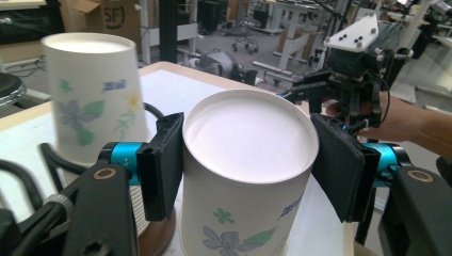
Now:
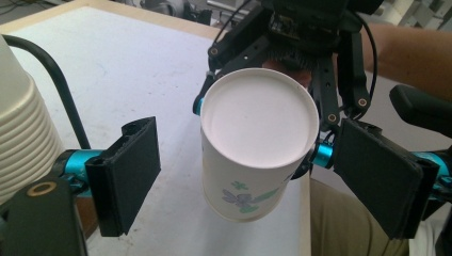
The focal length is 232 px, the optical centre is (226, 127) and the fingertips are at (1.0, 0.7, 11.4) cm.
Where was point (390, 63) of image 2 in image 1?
[439, 138]
